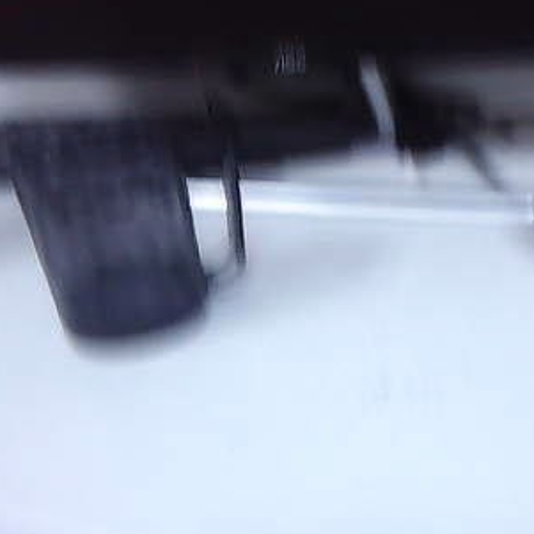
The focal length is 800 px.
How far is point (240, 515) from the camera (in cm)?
28.7
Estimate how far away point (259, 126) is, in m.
0.614
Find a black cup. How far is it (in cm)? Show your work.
Pixel: (107, 212)
Edge pixels: (88, 142), (143, 333)
Apparent span = √((143 - 88)² + (333 - 142)²) = 199 px
Physical span ≈ 9.4 cm
Depth = focal length × physical span / apparent span = 800 × 9.4 / 199 = 37.8 cm
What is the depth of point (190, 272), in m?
0.404
